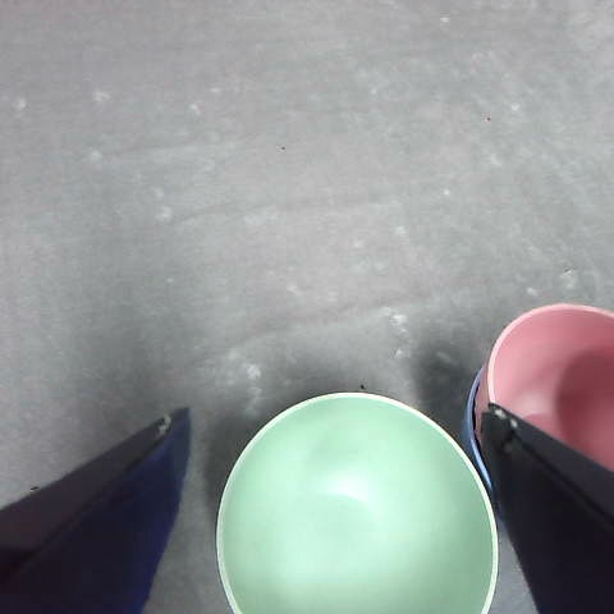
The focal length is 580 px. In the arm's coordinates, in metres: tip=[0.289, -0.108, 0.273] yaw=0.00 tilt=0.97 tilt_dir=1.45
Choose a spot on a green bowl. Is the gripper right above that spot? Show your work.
Green bowl: at (353, 512)
Going straight down, the gripper lands at: (267, 589)
Gap right in the image ≈ 0.056 m
Gap up in the image ≈ 0.052 m
Image right, in the arm's axes = (cos(yaw), sin(yaw)) = (cos(0.00), sin(0.00)) = (1.000, 0.000)
Image up, in the arm's axes = (-sin(yaw), cos(yaw)) = (0.000, 1.000)
Move = gap right * image right + gap up * image up = 0.056 * (1.000, 0.000) + 0.052 * (0.000, 1.000) = (0.056, 0.052) m
Goal = tip + move = (0.289, -0.108) + (0.056, 0.052) = (0.345, -0.056) m
Length of the move = sqrt(0.056^2 + 0.052^2) = 0.076 m
Lined up (within 0.02 m)? 0.076 >= 0.02, so no
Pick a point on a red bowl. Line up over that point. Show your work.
Red bowl: at (609, 383)
Going straight down, the gripper lands at: (267, 589)
Gap right in the image ≈ 0.222 m
Gap up in the image ≈ 0.127 m
Image right, in the arm's axes = (cos(yaw), sin(yaw)) = (cos(0.00), sin(0.00)) = (1.000, 0.000)
Image up, in the arm's axes = (-sin(yaw), cos(yaw)) = (0.000, 1.000)
Move = gap right * image right + gap up * image up = 0.222 * (1.000, 0.000) + 0.127 * (0.000, 1.000) = (0.222, 0.127) m
Goal = tip + move = (0.289, -0.108) + (0.222, 0.127) = (0.511, 0.019) m
Length of the move = sqrt(0.222^2 + 0.127^2) = 0.256 m
Lined up before moving (within 0.02 m)? 0.256 >= 0.02, so no
